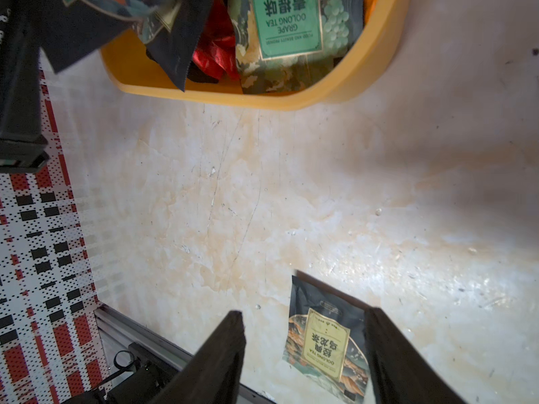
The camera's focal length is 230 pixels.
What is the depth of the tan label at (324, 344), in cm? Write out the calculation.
True span ≈ 4.1 cm
Edges: (303, 341), (347, 349)
Apparent span = √((347 − 303)² + (349 − 341)²) = 45 px
Depth = focal length × true span / apparent span = 230 × 4.1 / 45 = 21.0 cm
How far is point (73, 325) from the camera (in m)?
0.537
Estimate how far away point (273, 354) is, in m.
0.238
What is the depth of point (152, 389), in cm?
37.2
